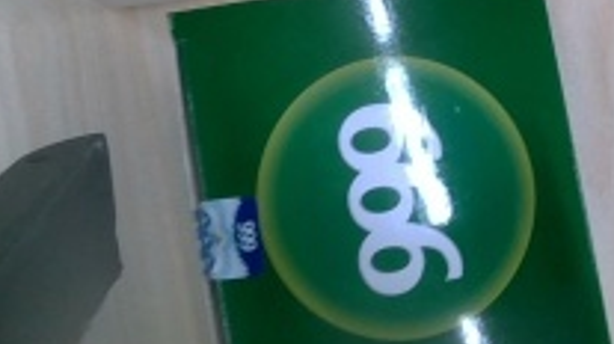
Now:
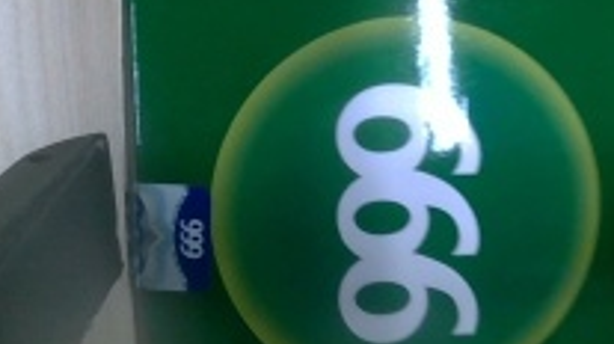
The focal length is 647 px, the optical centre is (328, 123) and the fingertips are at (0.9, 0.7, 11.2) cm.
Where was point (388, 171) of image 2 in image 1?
[379, 166]
